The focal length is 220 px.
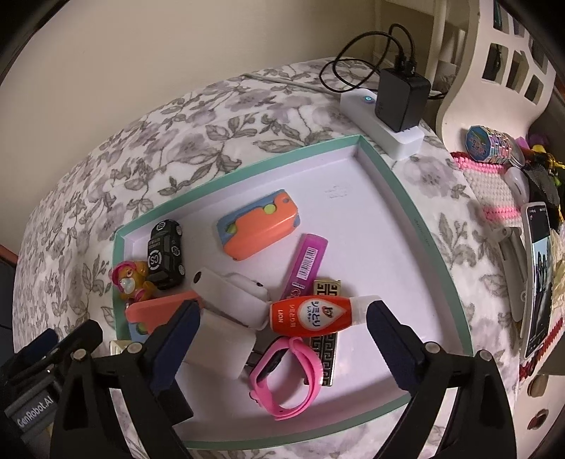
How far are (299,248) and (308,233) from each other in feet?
0.052

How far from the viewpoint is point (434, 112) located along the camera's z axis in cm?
24.3

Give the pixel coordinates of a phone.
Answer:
(538, 279)

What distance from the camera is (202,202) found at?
0.699 feet

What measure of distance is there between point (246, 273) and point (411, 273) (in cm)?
14.5

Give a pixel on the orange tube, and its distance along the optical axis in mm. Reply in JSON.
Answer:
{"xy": [311, 314], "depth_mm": 130}

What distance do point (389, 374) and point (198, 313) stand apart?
0.150 meters

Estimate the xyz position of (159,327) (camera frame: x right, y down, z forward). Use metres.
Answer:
(-0.053, 0.037, 0.079)

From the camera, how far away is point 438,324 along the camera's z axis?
140mm

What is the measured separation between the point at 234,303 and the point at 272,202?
0.092m

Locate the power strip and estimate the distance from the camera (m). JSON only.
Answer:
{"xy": [375, 127], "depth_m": 0.207}

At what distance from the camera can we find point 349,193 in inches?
7.83

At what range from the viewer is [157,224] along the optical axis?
0.205 meters

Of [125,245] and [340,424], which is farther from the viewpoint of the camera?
[125,245]

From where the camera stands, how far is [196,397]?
149mm

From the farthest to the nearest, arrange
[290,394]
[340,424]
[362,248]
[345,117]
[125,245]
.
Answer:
[345,117] → [125,245] → [362,248] → [290,394] → [340,424]

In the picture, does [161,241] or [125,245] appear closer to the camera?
[161,241]

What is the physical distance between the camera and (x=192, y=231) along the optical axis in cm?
21.1

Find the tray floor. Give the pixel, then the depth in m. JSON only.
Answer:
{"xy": [381, 219], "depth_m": 0.184}

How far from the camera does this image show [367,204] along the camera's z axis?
0.629 ft

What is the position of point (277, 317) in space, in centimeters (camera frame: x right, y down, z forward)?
(-0.3, 4.7, 13.3)
